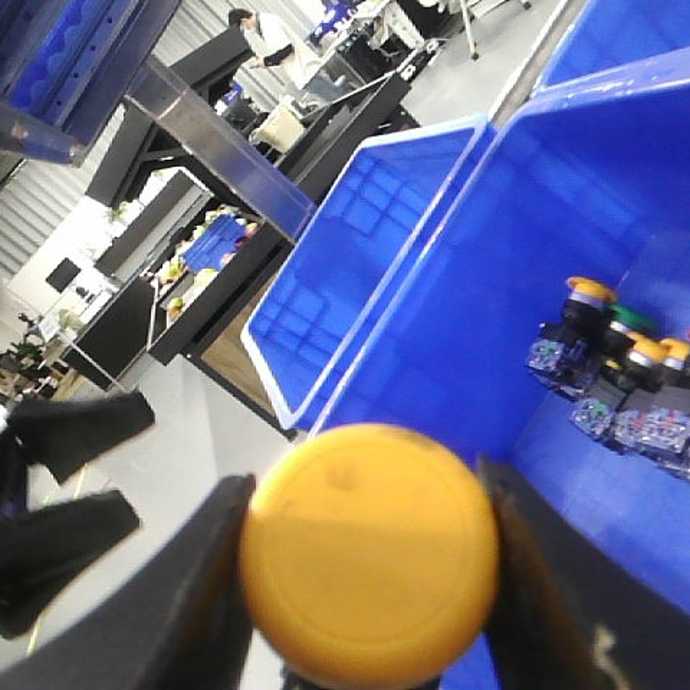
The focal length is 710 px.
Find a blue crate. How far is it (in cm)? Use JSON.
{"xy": [391, 197], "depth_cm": 100.1}
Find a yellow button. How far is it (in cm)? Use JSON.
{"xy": [368, 546], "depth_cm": 9.6}
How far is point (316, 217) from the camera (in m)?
0.985
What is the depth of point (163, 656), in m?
0.067
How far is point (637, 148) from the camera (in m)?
0.475
